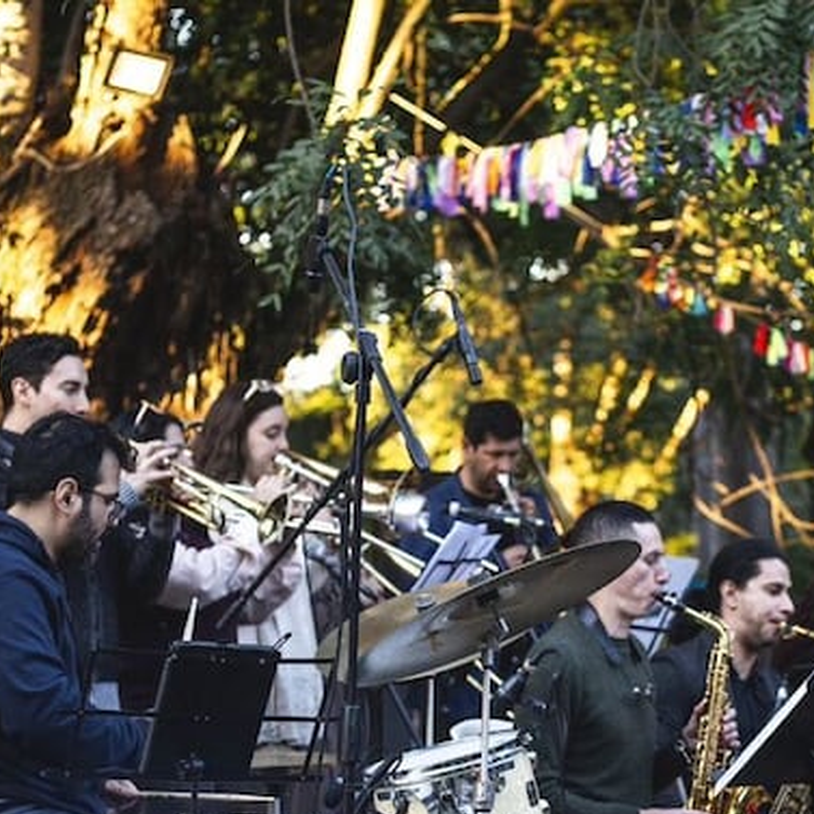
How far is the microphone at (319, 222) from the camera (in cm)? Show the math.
Opposite edges: (327, 167), (316, 279)
Physical span across the view: about 24.6 cm
Span in pixels = sqrt((327 - 316)^2 + (279 - 167)^2) = 113 px
Focal length: about 2250 px
Distance = focal length * physical span / span in pixels = 2250 * 24.6 / 113 = 489.8 cm
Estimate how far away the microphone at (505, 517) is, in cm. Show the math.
Opposite edges: (449, 514), (547, 519)
Physical span across the view: about 34.4 cm
Span in pixels = sqrt((547 - 449)^2 + (519 - 514)^2) = 98 px
Distance = focal length * physical span / span in pixels = 2250 * 34.4 / 98 = 789.8 cm
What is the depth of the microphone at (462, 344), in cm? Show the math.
Opposite edges: (448, 291), (478, 386)
Physical span across the view: about 21.9 cm
Span in pixels = sqrt((478 - 448)^2 + (386 - 291)^2) = 100 px
Distance = focal length * physical span / span in pixels = 2250 * 21.9 / 100 = 492.8 cm
